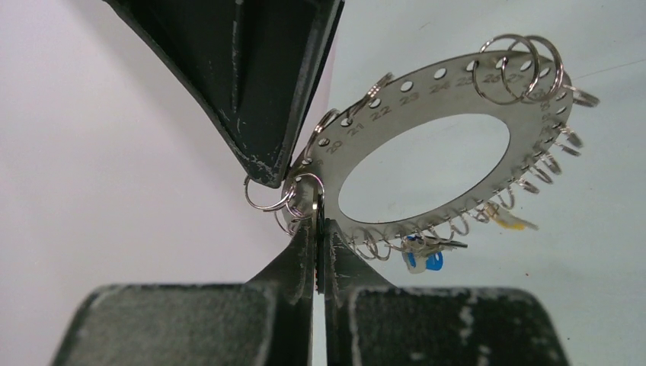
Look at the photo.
Operator: How far is the yellow tag near x=508, y=223 from where the picture was taken (mm)? Number only.
Robot: 357
Operator: Please compute the straight-line distance between the point at x=123, y=266 and the yellow tag near x=508, y=223. [mm] Number only.
Robot: 621
Operator: What depth would a depth sensor at the camera report for the point at x=254, y=172 (mm)? Number only.
Robot: 132
Operator: Guess how far the point at x=228, y=21 is from the lens. [mm] Number only.
Robot: 95
Operator: Need depth of the point at x=150, y=132 from the camera. [mm] Number only.
Robot: 625
